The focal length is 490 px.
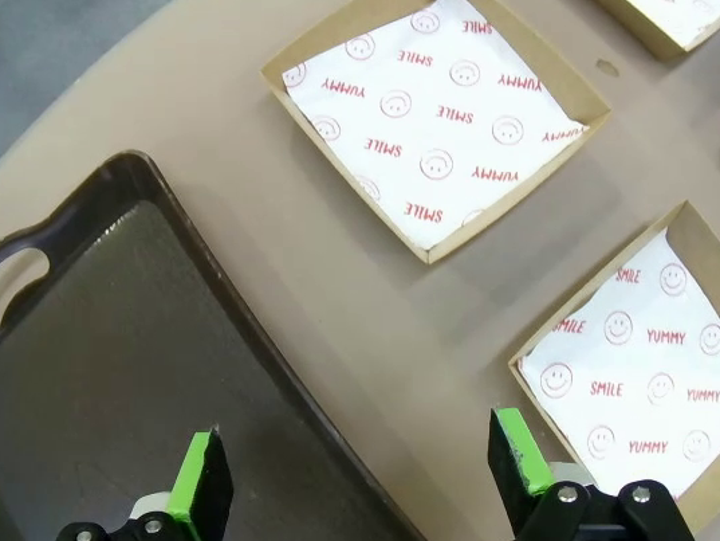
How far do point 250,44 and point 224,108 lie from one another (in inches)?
1.87

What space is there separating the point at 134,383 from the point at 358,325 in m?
0.134

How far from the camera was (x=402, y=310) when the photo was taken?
24.5 cm

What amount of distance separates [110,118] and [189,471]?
0.269 m

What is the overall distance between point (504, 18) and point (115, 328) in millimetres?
289

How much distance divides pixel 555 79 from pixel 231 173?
19.4 centimetres

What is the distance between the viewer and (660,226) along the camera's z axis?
0.728 feet

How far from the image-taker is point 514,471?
0.344 ft

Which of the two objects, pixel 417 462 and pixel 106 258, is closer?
pixel 417 462

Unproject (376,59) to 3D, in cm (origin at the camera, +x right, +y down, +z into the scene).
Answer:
(0.9, -12.5, 27.0)

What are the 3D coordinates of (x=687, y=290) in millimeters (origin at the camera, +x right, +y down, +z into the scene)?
(183, 11, 229)

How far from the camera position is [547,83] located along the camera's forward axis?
0.832 feet

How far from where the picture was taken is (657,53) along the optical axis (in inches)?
9.77

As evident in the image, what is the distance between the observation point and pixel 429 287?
9.68 inches

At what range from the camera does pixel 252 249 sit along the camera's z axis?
0.852ft

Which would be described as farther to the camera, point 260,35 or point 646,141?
point 260,35

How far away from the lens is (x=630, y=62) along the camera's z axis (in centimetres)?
25.3

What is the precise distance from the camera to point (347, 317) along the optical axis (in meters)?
0.248

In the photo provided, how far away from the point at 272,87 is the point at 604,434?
260mm

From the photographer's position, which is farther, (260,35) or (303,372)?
(260,35)

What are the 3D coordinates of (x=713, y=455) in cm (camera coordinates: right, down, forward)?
(20.3, 10.6, 21.1)
